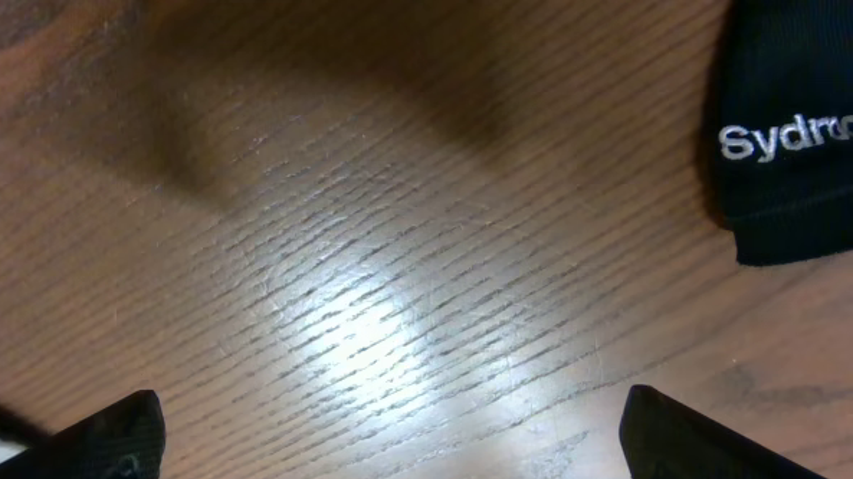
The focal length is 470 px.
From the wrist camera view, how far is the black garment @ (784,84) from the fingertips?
Approx. 5.2 in.

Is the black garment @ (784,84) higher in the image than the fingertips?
Yes.

